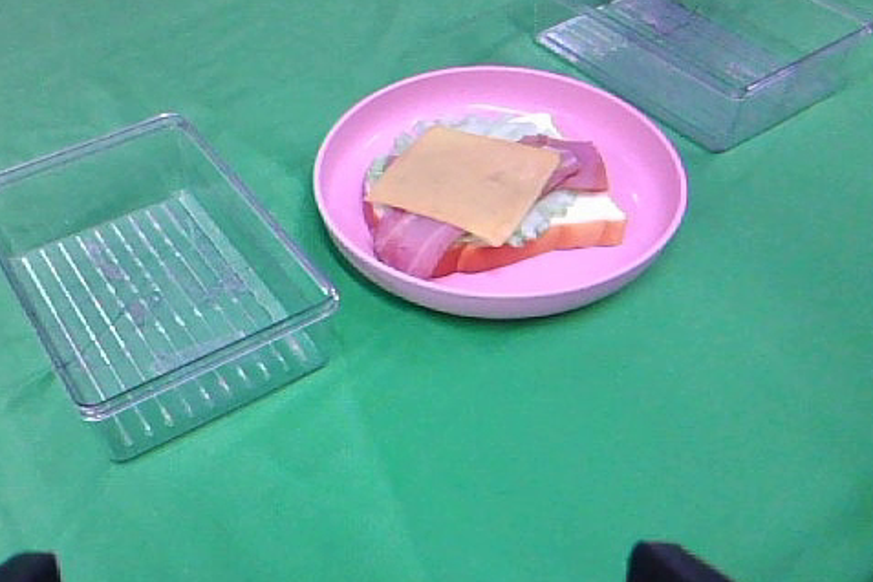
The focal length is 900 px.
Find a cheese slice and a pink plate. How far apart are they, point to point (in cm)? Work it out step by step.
Cheese slice: at (476, 183), depth ≈ 51.1 cm
Pink plate: at (549, 284), depth ≈ 49.7 cm
Gap across the image ≈ 7.0 cm
Depth gap = 51.1 - 49.7 = 1.4 cm
Straight-line distance = √(gap across the image² + depth gap²) = √(7.0² + 1.4²) = 7.1 cm
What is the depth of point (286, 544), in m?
0.404
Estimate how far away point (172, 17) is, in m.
0.709
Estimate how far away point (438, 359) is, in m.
0.471
